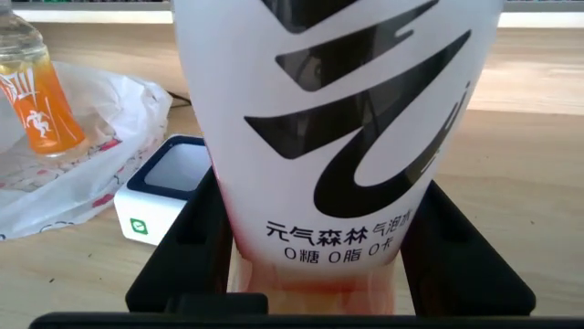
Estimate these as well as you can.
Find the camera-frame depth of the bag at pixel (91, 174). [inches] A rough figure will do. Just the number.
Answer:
14
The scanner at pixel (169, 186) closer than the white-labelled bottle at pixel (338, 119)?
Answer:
no
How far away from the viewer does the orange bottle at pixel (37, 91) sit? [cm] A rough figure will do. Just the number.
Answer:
40
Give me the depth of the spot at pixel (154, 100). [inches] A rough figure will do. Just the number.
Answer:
18
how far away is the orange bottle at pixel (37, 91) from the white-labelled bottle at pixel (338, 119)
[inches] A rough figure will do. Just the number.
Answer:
19
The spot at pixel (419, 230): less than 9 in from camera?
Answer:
yes
